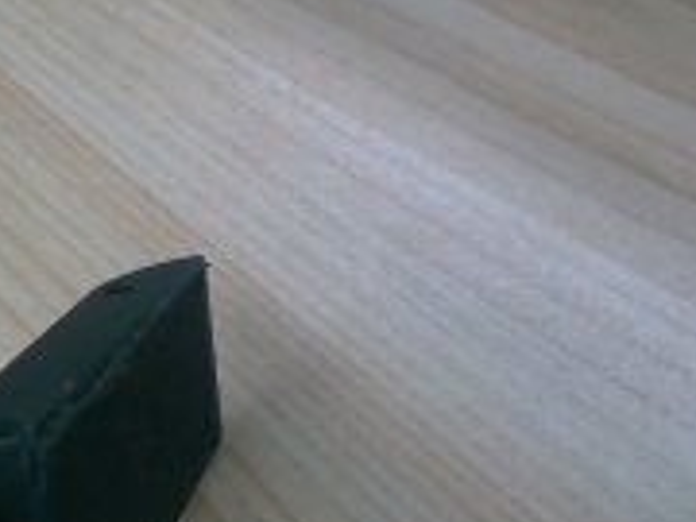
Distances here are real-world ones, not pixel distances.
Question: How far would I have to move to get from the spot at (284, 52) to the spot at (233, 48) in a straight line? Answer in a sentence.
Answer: Taking depth into account, the spot at (284, 52) and the spot at (233, 48) are 0.4 in apart.

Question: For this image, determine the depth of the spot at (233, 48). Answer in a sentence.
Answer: The depth at the spot at (233, 48) is 6.3 in.

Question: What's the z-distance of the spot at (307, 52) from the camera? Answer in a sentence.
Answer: From the lens, the spot at (307, 52) is about 6.2 in away.

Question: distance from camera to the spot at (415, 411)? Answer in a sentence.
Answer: The spot at (415, 411) has a depth from the camera of 4.9 in.

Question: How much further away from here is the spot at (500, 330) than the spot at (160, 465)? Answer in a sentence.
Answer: The front-to-back separation from the spot at (160, 465) back to the spot at (500, 330) is 1.8 in.

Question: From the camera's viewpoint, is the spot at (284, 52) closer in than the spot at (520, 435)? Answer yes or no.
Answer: no

